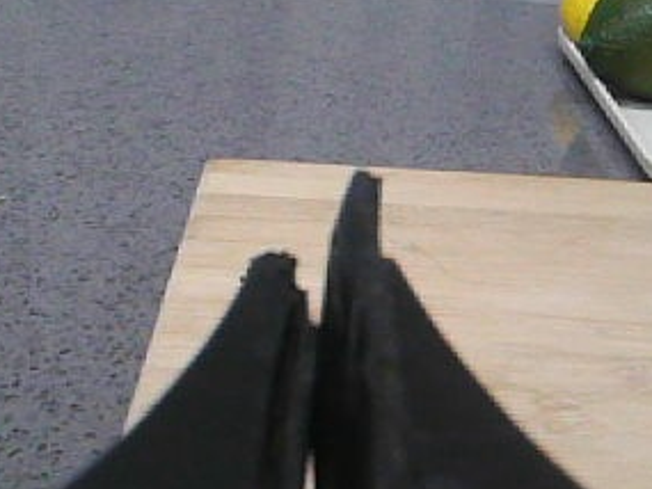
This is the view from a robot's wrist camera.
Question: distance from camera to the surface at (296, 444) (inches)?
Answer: Looking through the camera, the surface at (296, 444) is about 3.9 in away.

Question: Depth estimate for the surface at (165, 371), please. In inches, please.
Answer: Seen from the camera, the surface at (165, 371) lies at a depth of 11.4 in.

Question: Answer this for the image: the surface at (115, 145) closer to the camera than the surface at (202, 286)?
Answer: Nope.

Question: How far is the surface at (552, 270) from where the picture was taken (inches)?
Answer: From the lens, the surface at (552, 270) is about 14.1 in away.

